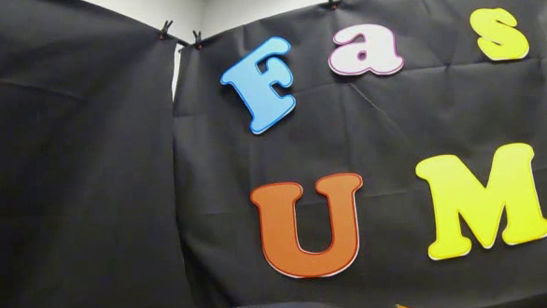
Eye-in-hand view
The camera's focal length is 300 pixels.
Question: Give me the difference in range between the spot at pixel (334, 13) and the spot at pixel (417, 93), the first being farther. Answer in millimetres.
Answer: Roughly 215 mm farther from the camera.

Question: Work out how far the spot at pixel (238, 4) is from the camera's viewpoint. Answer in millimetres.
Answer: Maybe 1573 mm.

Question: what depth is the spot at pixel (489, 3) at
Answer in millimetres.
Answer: I'd say 727 mm.

